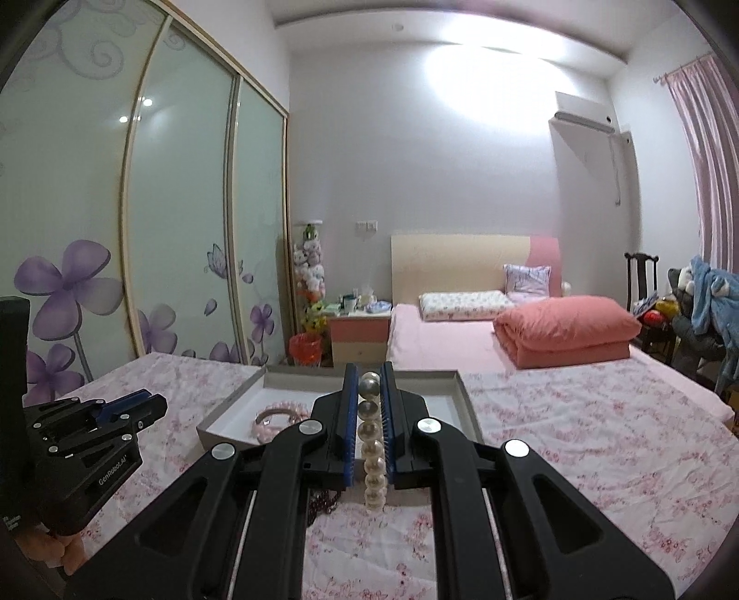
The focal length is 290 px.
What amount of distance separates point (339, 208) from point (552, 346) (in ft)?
6.181

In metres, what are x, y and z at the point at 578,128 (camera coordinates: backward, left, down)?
(-1.842, -2.050, -1.690)

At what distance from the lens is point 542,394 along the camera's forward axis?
0.371 metres

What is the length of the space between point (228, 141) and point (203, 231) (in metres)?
0.616

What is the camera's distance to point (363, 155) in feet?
7.141

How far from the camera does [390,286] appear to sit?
2332 mm

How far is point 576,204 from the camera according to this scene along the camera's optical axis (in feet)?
6.549

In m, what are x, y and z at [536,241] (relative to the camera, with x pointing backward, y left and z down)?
(-2.053, -1.388, -0.490)

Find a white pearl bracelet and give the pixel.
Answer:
[372, 455]

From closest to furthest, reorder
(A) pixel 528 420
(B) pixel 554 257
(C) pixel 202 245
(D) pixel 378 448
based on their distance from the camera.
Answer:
(D) pixel 378 448
(A) pixel 528 420
(C) pixel 202 245
(B) pixel 554 257

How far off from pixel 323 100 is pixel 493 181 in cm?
167.2

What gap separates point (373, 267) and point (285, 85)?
1928 mm

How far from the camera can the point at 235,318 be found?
1.608m

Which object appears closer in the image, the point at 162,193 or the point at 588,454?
the point at 588,454

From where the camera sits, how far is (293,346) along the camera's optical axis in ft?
6.763

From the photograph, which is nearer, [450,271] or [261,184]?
[261,184]

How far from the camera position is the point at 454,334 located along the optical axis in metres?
1.580

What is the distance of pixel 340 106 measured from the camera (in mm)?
2112
